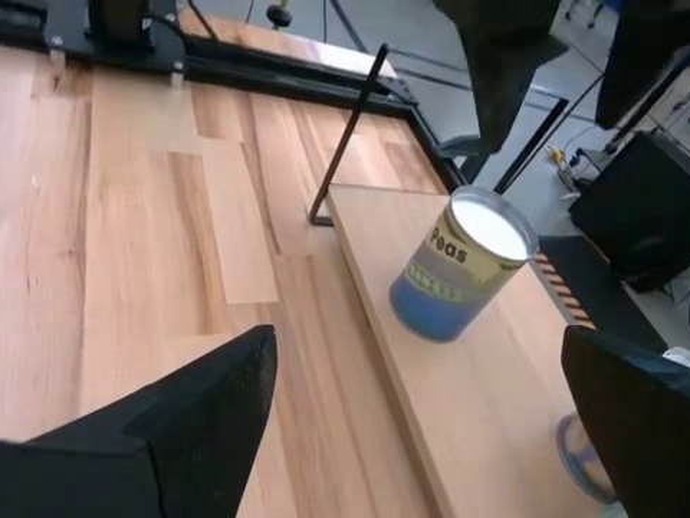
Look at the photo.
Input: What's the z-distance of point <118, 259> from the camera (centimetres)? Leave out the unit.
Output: 35.8
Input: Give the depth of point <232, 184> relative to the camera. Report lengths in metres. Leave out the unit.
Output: 0.455
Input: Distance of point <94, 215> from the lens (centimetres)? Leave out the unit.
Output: 37.8
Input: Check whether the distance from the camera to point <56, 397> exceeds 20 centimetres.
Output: Yes
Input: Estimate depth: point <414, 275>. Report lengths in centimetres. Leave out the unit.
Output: 33.0
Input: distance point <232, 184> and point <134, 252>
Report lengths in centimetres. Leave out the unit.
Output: 12.2
